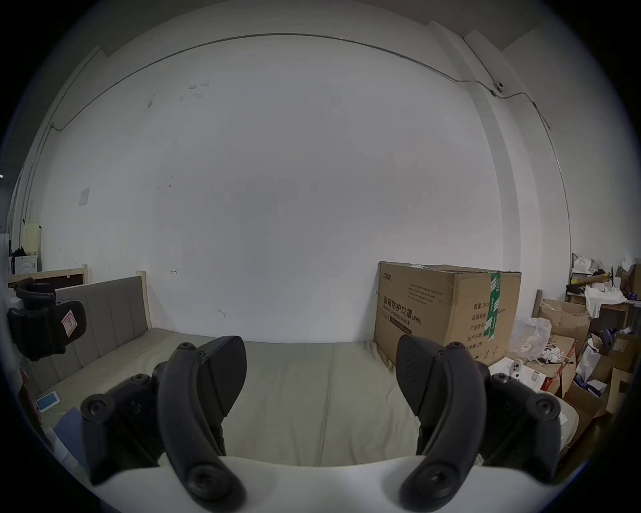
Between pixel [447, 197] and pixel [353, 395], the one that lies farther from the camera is pixel [447, 197].
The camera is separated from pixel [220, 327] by 984 millimeters.
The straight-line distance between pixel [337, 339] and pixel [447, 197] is 1212 millimeters.
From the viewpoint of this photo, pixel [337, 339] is 1067 millimeters away.
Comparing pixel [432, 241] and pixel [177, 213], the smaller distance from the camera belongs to pixel [177, 213].
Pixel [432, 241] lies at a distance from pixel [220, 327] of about 1444 millimeters.
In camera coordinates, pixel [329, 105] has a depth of 1015 millimeters.
